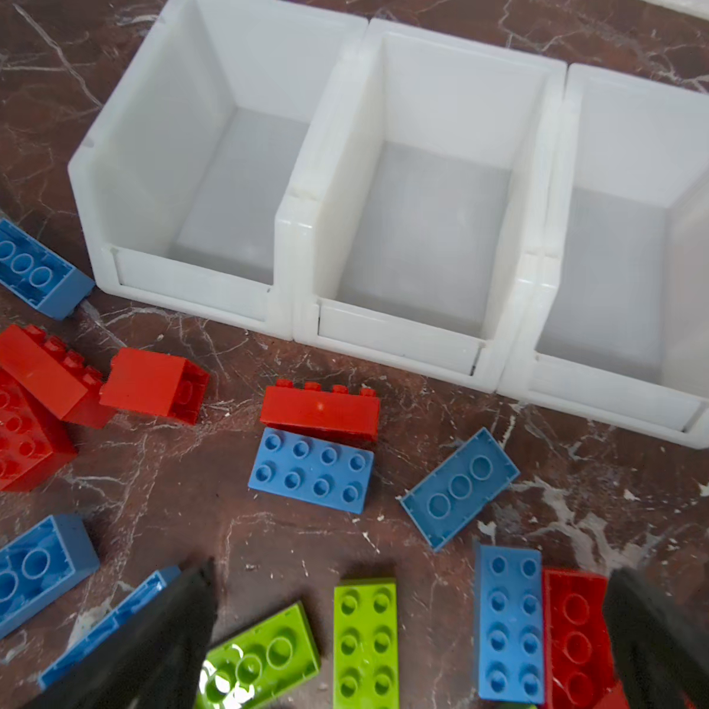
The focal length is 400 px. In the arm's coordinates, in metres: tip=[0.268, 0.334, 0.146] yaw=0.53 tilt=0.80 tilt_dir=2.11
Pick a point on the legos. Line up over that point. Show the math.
Legos: pixel (312, 470)
Where the gripper would land: (403, 538)
Error right in the picture ≈ -0.051 m
Error up in the picture ≈ 0.034 m
Picture right, in the arm's axes = (cos(yaw), sin(yaw)) = (cos(0.53), sin(0.53)) = (0.863, 0.506)
Picture up, in the arm's axes = (-sin(yaw), cos(yaw)) = (-0.506, 0.863)
Move = error right × picture right + error up × picture up = -0.051 × (0.863, 0.506) + 0.034 × (-0.506, 0.863) = (-0.061, 0.004) m
Goal = tip + move = (0.268, 0.334) + (-0.061, 0.004) = (0.207, 0.338) m
Length of the move = √((-0.061)² + 0.004²) = 0.061 m
Lined up to begin with (within 0.02 m)? 0.061 ≥ 0.02, so no
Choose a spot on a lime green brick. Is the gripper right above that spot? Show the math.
Lime green brick: pixel (365, 644)
Where the gripper would land: (403, 538)
Error right in the picture ≈ -0.019 m
Error up in the picture ≈ -0.044 m
Picture right, in the arm's axes = (cos(yaw), sin(yaw)) = (cos(0.53), sin(0.53)) = (0.863, 0.506)
Picture up, in the arm's axes = (-sin(yaw), cos(yaw)) = (-0.506, 0.863)
Move = error right × picture right + error up × picture up = -0.019 × (0.863, 0.506) + (-0.044) × (-0.506, 0.863) = (0.006, -0.048) m
Goal = tip + move = (0.268, 0.334) + (0.006, -0.048) = (0.274, 0.286) m
Length of the move = √(0.006² + (-0.048)²) = 0.048 m
Lined up (within 0.02 m)? 0.048 ≥ 0.02, so no
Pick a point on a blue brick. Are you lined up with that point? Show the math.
Blue brick: pixel (509, 624)
Where the gripper would land: (403, 538)
Error right in the picture ≈ 0.054 m
Error up in the picture ≈ -0.036 m
Picture right, in the arm's axes = (cos(yaw), sin(yaw)) = (cos(0.53), sin(0.53)) = (0.863, 0.506)
Picture up, in the arm's axes = (-sin(yaw), cos(yaw)) = (-0.506, 0.863)
Move = error right × picture right + error up × picture up = 0.054 × (0.863, 0.506) + (-0.036) × (-0.506, 0.863) = (0.065, -0.004) m
Goal = tip + move = (0.268, 0.334) + (0.065, -0.004) = (0.333, 0.330) m
Length of the move = √(0.065² + (-0.004)²) = 0.065 m
Lined up (within 0.02 m)? 0.065 ≥ 0.02, so no
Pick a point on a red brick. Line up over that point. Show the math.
Red brick: pixel (573, 633)
Where the gripper would land: (403, 538)
Error right in the picture ≈ 0.086 m
Error up in the picture ≈ -0.040 m
Picture right, in the arm's axes = (cos(yaw), sin(yaw)) = (cos(0.53), sin(0.53)) = (0.863, 0.506)
Picture up, in the arm's axes = (-sin(yaw), cos(yaw)) = (-0.506, 0.863)
Move = error right × picture right + error up × picture up = 0.086 × (0.863, 0.506) + (-0.040) × (-0.506, 0.863) = (0.094, 0.009) m
Goal = tip + move = (0.268, 0.334) + (0.094, 0.009) = (0.362, 0.343) m
Length of the move = √(0.094² + 0.009²) = 0.094 m
Lined up to begin with (within 0.02 m)? 0.094 ≥ 0.02, so no
